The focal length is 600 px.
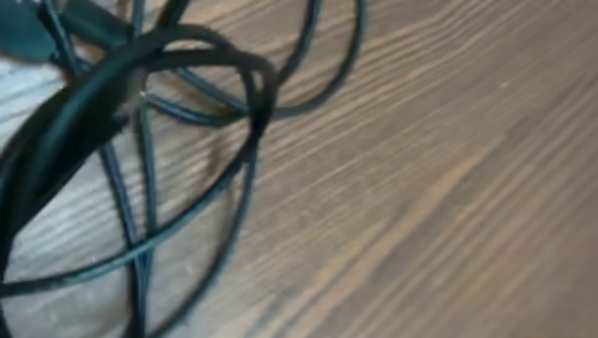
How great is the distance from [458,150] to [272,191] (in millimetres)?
108

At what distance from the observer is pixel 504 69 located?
329mm

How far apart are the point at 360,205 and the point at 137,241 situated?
0.347 feet

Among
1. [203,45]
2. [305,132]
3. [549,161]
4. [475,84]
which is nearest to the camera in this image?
[203,45]

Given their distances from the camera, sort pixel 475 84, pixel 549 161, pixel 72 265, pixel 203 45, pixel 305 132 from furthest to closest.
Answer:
pixel 549 161, pixel 475 84, pixel 305 132, pixel 203 45, pixel 72 265

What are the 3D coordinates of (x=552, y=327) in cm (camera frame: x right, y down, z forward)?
(14.4, 9.1, 34.8)

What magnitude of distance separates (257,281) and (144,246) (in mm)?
53

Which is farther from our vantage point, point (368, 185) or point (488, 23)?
point (488, 23)

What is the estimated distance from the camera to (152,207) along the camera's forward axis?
0.742 feet

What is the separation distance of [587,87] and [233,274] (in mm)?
242

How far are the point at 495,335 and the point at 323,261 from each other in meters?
0.12

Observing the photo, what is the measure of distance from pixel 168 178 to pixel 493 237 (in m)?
0.18

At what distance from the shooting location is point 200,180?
23.8 cm

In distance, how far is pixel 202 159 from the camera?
0.24 meters

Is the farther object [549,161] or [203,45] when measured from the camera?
[549,161]

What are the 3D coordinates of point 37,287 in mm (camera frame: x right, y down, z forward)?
(-93, 42, 202)

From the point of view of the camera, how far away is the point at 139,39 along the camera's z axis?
22.2 cm

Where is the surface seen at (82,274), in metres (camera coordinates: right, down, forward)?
(-0.079, 0.038, 0.210)

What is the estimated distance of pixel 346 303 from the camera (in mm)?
274

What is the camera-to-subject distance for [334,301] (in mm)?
270

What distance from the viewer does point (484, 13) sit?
1.054 ft

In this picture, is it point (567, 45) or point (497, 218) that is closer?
point (497, 218)

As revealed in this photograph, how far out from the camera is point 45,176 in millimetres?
199
